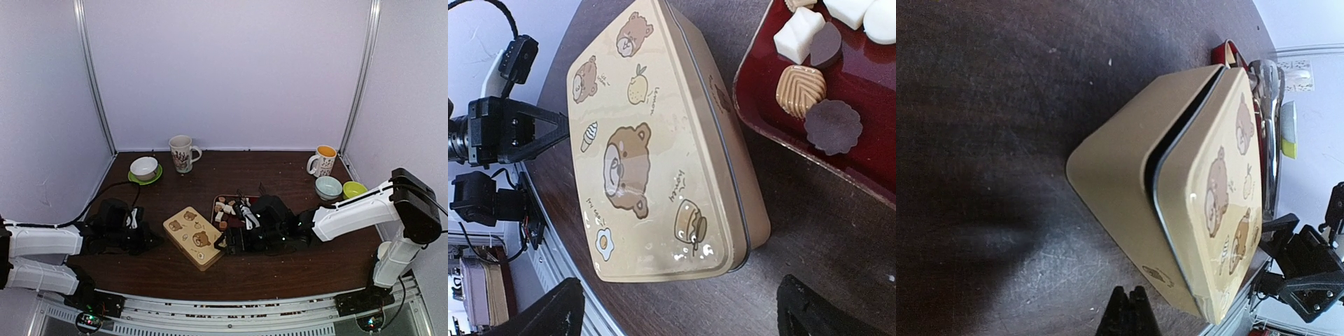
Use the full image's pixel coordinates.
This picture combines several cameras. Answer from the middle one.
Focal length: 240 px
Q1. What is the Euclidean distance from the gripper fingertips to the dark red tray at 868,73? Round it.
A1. 6 in

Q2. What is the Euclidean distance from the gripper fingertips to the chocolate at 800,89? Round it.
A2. 5 in

